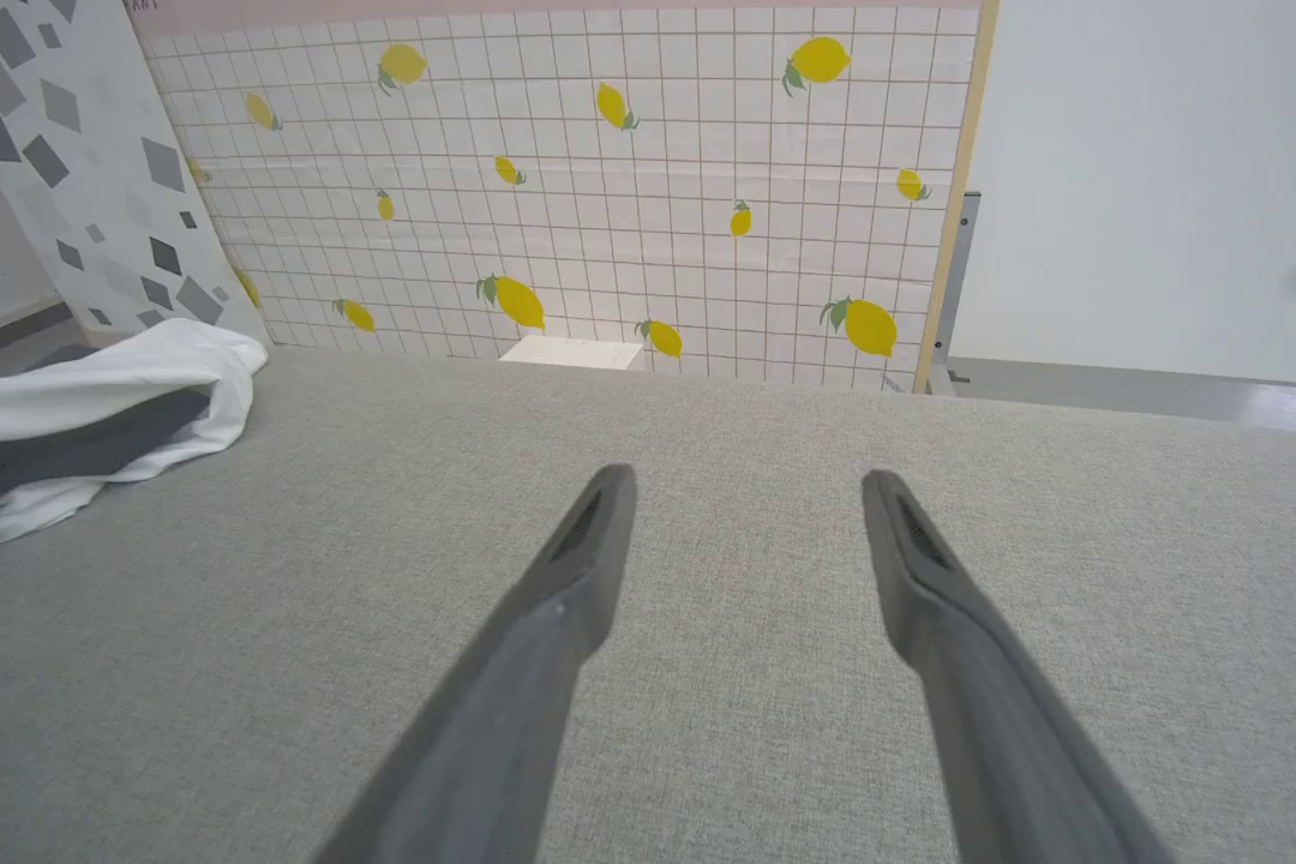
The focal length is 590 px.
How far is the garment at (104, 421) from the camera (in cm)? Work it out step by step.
Actual size ≈ 7.4 cm
Edge pixels: (84, 357), (123, 481)
Size in the image = √((123 - 84)² + (481 - 357)²) = 130 px
Distance from the camera = focal length · actual size / size in the image = 590 · 7.4 / 130 = 33.6 cm
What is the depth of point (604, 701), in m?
0.226
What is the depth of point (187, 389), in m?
0.349
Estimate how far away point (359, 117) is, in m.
0.883
